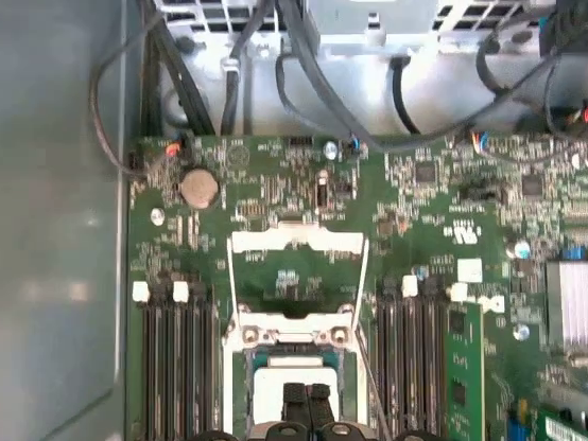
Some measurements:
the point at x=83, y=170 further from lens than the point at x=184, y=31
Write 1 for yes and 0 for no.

0

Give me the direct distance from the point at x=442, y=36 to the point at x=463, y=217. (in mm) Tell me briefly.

Straight-line distance, the point at x=442, y=36 to the point at x=463, y=217: 108mm.

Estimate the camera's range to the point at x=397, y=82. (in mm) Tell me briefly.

The distance between the lens and the point at x=397, y=82 is 244mm.

